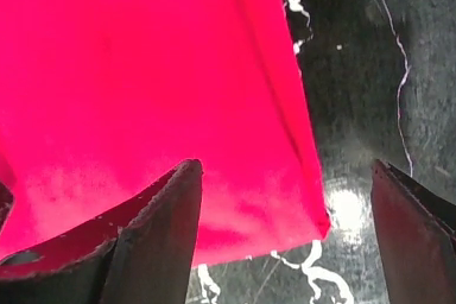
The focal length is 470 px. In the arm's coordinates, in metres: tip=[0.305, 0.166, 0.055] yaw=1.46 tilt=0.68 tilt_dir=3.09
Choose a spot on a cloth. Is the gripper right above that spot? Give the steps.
Cloth: at (97, 40)
Spot straight below the gripper: (287, 149)
Gap right in the picture ≈ -0.065 m
Gap up in the picture ≈ 0.042 m
Picture right, in the arm's axes = (cos(yaw), sin(yaw)) = (cos(1.46), sin(1.46)) = (0.111, 0.994)
Picture up, in the arm's axes = (-sin(yaw), cos(yaw)) = (-0.994, 0.111)
Move = gap right · picture right + gap up · picture up = -0.065 · (0.111, 0.994) + 0.042 · (-0.994, 0.111) = (-0.049, -0.060) m
New position = tip + move = (0.305, 0.166) + (-0.049, -0.060) = (0.256, 0.106) m
Length of the move = √((-0.049)² + (-0.060)²) = 0.077 m
Lined up (within 0.02 m)? 0.077 ≥ 0.02, so no
